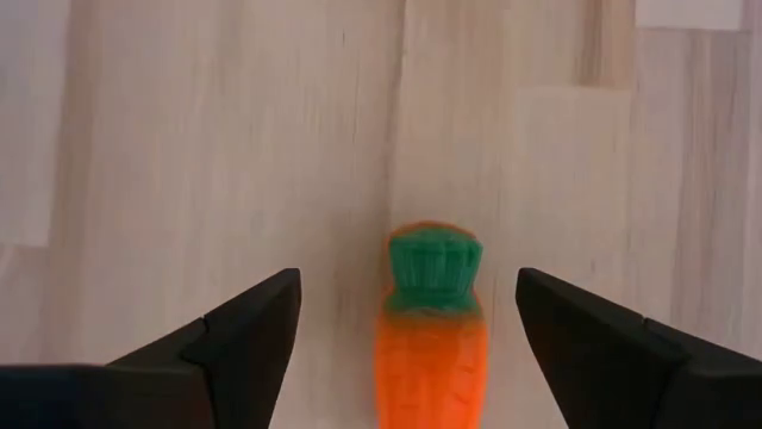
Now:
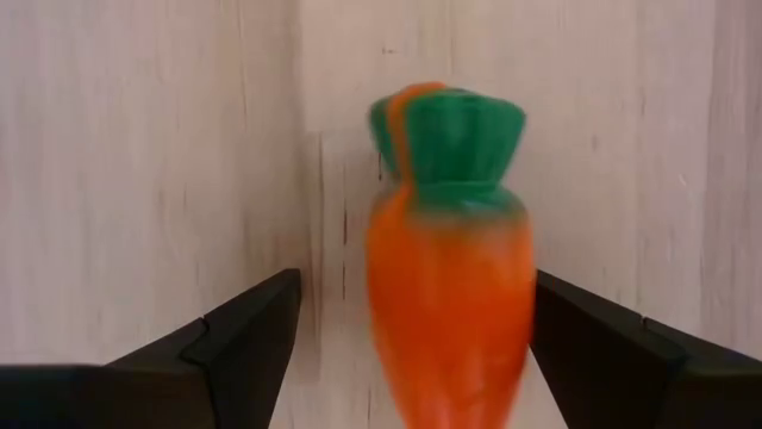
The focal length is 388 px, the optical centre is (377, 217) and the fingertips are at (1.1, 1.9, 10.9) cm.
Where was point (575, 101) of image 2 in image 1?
[581, 239]
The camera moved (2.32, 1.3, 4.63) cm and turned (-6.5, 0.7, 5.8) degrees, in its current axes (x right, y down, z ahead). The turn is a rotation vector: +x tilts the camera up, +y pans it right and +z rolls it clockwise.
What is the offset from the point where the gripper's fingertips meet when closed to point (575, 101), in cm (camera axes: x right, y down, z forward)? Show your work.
Same point in image 1: (581, 239)
Lens distortion: small
Corrected for the turn = (581, 239) rotated by (6.5, -0.7, -5.8) degrees = (575, 175)
Shift in y = 175 − 101 = 74 px
Pixels from centre = 175 − 217 = -42 px
Depth = (focal length × move down − pixels from centre × move ahead) / shift = (388 × 1.3 − (-42) × 4.63) / 74 = (504.4 − (-194.46)) / 74 = 698.86 / 74 = 9.4 cm
Right of the camera = (x − centre x) × depth / focal length = (575 − 377) × 9.4 / 388 = 4.8 cm
Down from the camera = (y − centre y) × depth / focal length = (101 − 217) × 9.4 / 388 = -2.8 cm
Offset = (right, down, depth) − fingertips = (4.8, -2.8, 9.4) − (1.1, 1.9, 10.9) = (3.7, -4.7, -1.5) cm
Between the fingers? no
